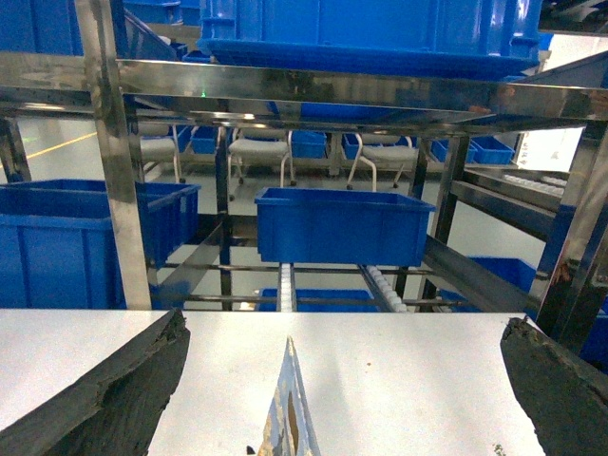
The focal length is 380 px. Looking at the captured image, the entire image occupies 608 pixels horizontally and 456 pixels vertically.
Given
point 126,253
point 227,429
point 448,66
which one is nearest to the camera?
point 227,429

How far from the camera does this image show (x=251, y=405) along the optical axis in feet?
1.411

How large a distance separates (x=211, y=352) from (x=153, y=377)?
1.471 feet

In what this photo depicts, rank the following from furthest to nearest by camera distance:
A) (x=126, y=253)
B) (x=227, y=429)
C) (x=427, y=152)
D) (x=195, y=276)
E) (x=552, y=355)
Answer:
(x=427, y=152), (x=195, y=276), (x=126, y=253), (x=227, y=429), (x=552, y=355)

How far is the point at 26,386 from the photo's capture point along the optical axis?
0.440 metres

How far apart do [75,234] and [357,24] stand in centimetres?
51.7

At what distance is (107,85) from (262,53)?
18.5 cm

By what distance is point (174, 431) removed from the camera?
1.292 ft

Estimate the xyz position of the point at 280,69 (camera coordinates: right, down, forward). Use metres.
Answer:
(-0.036, -0.193, 0.439)

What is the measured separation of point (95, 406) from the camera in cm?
6.5

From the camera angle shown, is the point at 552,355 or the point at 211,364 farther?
the point at 211,364

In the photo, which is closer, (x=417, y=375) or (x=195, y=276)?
(x=417, y=375)

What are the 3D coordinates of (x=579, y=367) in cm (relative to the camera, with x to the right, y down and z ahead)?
(5.5, 2.7, 7.9)

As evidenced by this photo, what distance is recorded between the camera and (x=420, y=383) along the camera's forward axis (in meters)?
0.473

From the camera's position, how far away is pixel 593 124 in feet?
1.730

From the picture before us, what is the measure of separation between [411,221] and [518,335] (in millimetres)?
951

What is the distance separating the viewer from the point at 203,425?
40.3 cm

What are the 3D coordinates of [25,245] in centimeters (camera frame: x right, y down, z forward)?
(-45.7, 1.3, 60.7)

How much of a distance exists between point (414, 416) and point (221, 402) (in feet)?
0.713

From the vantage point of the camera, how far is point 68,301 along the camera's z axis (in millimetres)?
634

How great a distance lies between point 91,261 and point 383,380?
19.24 inches

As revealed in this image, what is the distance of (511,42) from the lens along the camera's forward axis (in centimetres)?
44.5

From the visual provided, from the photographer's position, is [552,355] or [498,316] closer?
[552,355]
